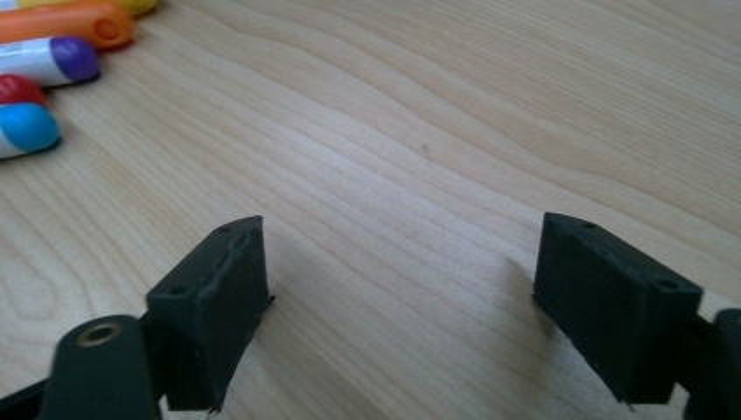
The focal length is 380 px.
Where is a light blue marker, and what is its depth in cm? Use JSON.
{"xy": [27, 130], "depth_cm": 11.9}
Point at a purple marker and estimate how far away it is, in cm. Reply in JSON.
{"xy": [53, 62], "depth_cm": 12.9}
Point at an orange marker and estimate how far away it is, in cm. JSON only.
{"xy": [65, 25], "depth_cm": 13.7}
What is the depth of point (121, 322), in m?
0.058
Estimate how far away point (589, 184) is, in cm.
12.0
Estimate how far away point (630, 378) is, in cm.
6.3
